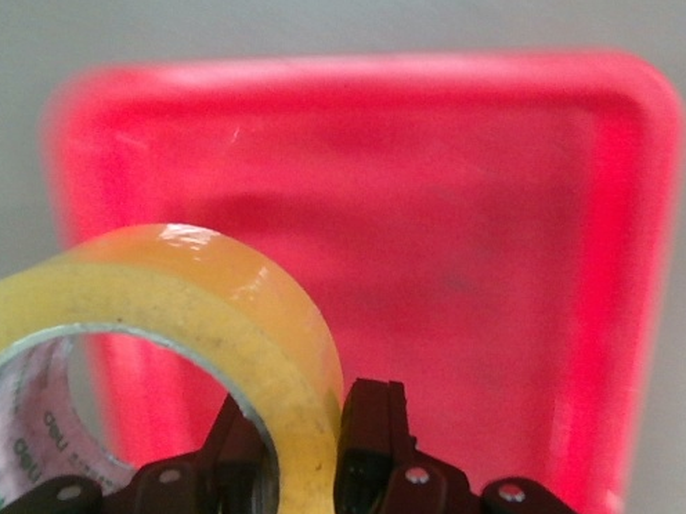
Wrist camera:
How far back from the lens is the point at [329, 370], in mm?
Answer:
Roughly 141 millimetres from the viewpoint.
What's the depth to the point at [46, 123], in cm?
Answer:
I'd estimate 24.9 centimetres.
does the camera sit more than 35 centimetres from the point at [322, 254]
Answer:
no
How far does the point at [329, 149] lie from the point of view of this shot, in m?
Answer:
The depth is 0.248 metres.
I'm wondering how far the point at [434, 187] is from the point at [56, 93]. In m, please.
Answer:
0.181 metres or so.
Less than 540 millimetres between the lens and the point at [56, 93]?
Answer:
yes
